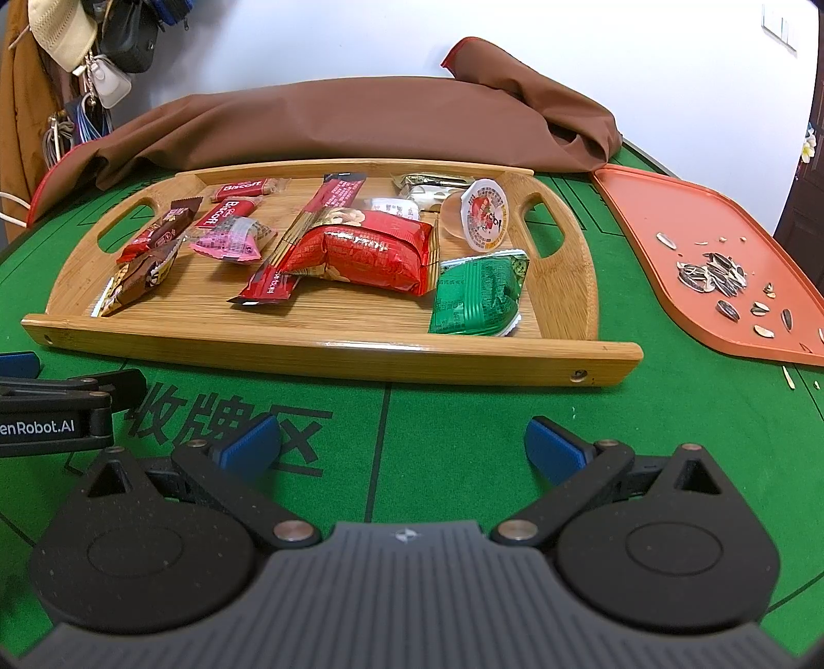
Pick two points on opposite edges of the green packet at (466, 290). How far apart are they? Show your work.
Real size ≈ 4.1 cm
Endpoints: (436, 286), (519, 298)
Size in the image = sqrt((519 - 436)^2 + (298 - 286)^2) = 84 px
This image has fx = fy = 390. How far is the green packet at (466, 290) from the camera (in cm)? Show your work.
Depth = focal length * real size / size in the image = 390 * 4.1 / 84 = 19.0 cm
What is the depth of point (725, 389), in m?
0.172
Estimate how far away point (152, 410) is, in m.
0.158
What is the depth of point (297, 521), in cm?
5.9
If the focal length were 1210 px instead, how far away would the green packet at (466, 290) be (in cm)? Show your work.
Depth = focal length * real size / size in the image = 1210 * 4.1 / 84 = 59.1 cm
